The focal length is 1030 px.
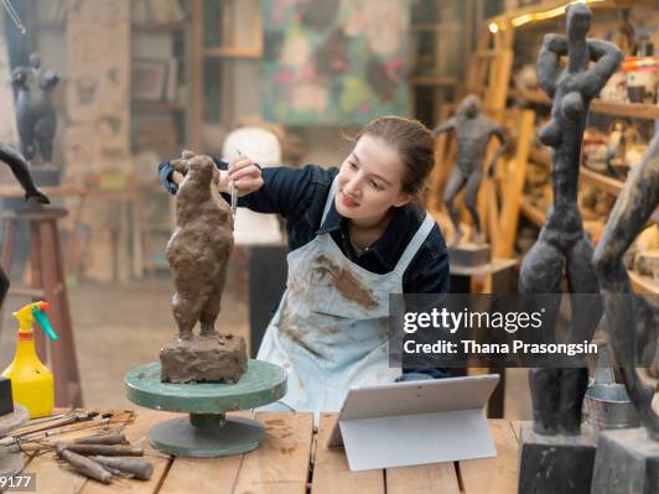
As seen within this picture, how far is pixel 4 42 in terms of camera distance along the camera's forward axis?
4.87 m

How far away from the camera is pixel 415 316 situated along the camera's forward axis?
6.89 feet

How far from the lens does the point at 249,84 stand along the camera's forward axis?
288 inches

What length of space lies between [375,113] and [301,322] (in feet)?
13.5

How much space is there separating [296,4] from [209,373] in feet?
15.6

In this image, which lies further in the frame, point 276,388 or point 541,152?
point 541,152

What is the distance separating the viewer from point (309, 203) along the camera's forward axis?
9.09 feet

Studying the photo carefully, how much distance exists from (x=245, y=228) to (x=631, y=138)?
5.62 feet

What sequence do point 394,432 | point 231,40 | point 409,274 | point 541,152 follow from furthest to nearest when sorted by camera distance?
point 231,40, point 541,152, point 409,274, point 394,432

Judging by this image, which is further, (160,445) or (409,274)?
(409,274)

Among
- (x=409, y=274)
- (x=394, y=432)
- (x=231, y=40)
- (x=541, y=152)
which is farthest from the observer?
(x=231, y=40)

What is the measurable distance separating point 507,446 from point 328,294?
715 mm

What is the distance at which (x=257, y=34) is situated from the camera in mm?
7229

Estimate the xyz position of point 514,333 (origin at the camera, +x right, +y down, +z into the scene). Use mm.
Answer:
(347, 162, 1925)

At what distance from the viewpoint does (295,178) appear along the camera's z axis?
276 centimetres

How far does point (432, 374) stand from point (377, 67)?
4.48 meters

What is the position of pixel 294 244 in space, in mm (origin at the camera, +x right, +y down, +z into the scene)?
(-97, -7, 2810)

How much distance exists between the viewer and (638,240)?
391cm

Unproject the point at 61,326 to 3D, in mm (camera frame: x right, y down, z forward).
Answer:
(-1041, 308, 3976)

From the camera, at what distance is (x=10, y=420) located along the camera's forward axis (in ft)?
6.97

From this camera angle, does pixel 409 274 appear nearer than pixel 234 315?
Yes

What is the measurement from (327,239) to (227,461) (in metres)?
0.80

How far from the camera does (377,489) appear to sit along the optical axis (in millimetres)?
1988
